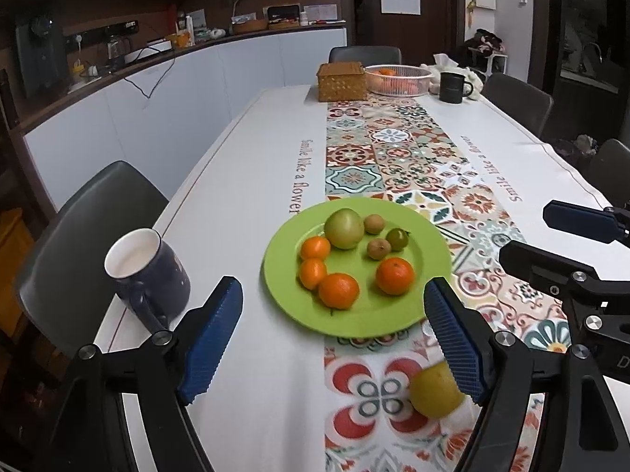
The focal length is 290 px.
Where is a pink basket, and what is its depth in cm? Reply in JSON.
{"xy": [410, 80], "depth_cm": 87.7}
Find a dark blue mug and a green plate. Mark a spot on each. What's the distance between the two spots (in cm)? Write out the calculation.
Dark blue mug: at (152, 280), depth ≈ 24.8 cm
Green plate: at (376, 315), depth ≈ 27.0 cm
Offset in the image plane ≈ 23.1 cm
Depth offset = 27.0 - 24.8 = 2.2 cm
Total distance = √(offset in the image plane² + depth offset²) = √(23.1² + 2.2²) = 23.2 cm
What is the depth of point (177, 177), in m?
1.258
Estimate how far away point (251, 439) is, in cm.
18.1
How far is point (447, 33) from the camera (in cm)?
200.5
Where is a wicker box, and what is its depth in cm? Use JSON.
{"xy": [340, 80], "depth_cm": 85.9}
